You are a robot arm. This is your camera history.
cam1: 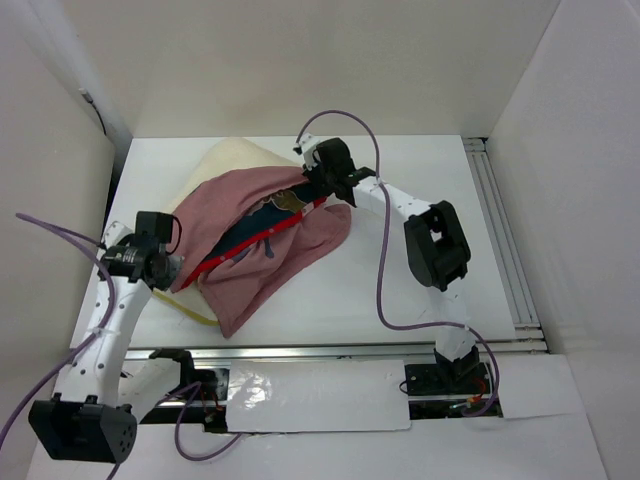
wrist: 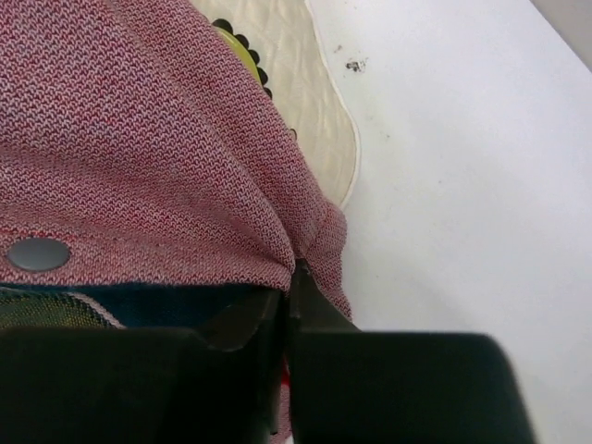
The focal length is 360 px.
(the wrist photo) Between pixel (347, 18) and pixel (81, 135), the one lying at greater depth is pixel (347, 18).
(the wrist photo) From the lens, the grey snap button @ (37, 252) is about 87 millimetres away.
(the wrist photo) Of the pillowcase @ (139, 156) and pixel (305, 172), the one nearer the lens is the pillowcase @ (139, 156).
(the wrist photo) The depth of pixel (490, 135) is 269 millimetres.
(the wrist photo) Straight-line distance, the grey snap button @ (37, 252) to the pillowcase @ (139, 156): 33 millimetres.
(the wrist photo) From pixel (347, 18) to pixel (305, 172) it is 181 millimetres.
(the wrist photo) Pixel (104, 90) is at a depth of 85 millimetres.
